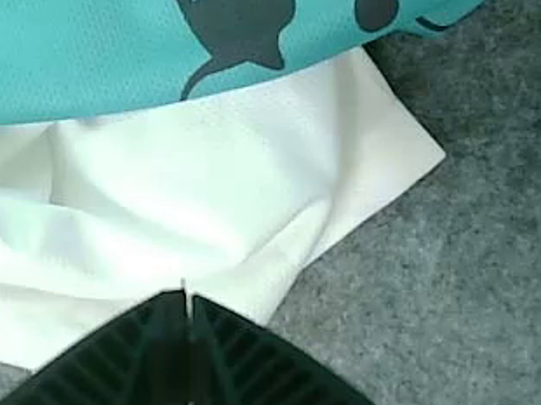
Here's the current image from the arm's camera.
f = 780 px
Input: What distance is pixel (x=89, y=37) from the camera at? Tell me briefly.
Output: Roughly 16.4 cm.
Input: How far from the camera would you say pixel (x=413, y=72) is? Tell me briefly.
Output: Approximately 19.5 cm.
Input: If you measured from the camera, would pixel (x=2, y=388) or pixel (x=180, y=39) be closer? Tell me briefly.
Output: Pixel (x=180, y=39), it seems.
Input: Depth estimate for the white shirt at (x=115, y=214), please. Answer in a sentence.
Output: The depth is 17.1 cm.
